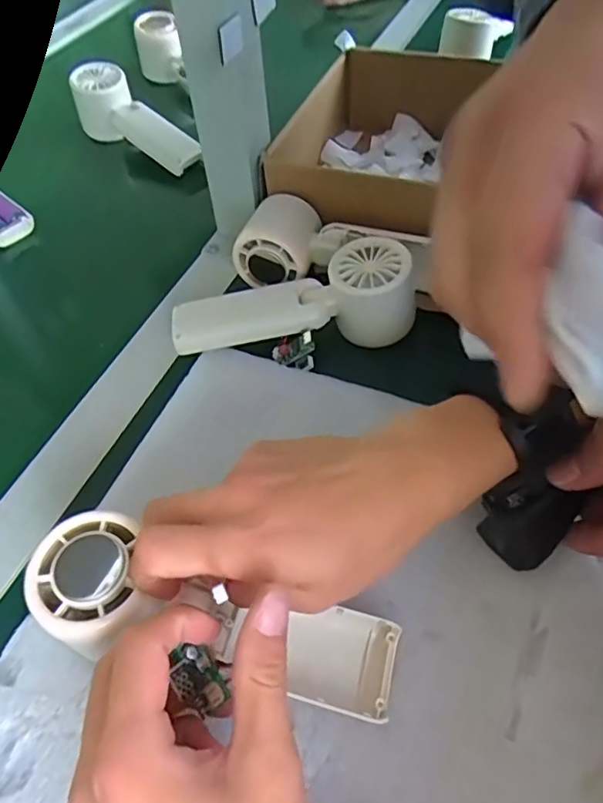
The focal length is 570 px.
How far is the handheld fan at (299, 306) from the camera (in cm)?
38.2
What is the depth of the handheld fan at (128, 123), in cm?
55.8
